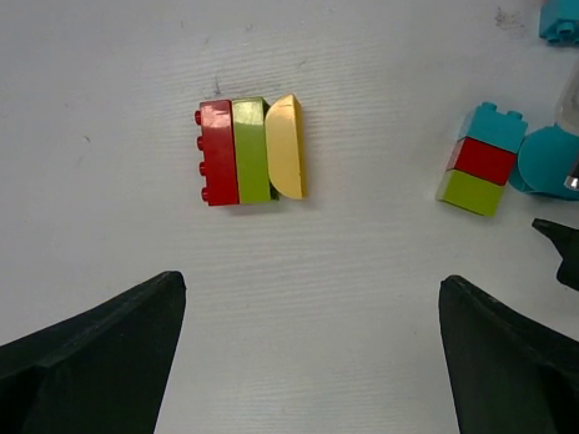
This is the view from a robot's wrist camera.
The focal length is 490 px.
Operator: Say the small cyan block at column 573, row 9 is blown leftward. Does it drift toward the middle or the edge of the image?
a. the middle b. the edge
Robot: a
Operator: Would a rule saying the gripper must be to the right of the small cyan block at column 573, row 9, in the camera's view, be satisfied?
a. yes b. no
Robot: b
